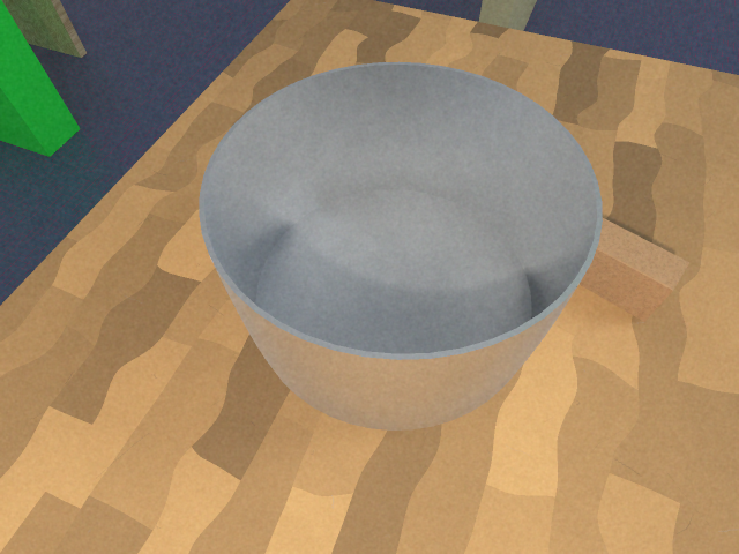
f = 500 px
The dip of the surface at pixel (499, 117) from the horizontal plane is 89 deg.
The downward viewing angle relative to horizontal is 56 deg.
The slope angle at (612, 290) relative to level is 90 deg.
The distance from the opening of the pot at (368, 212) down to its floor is 11.7 cm.
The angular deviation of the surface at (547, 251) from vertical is 3 deg.
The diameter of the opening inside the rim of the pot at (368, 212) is 21.7 cm.
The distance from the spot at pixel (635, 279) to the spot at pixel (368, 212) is 20.7 cm.
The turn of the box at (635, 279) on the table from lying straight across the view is 40 deg.
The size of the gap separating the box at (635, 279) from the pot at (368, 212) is 1.6 cm.
